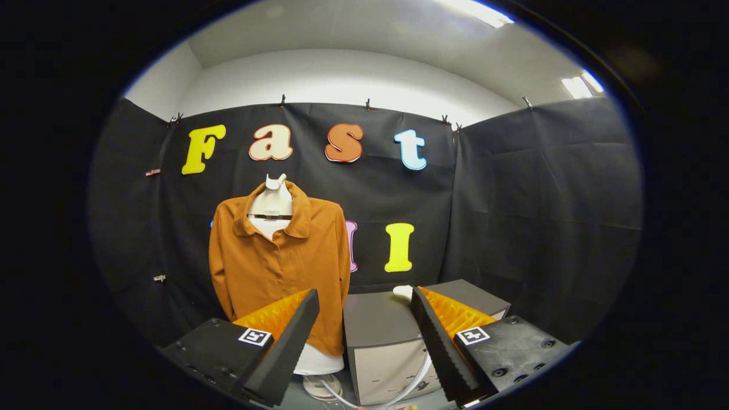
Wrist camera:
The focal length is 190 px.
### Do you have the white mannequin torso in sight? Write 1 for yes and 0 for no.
1

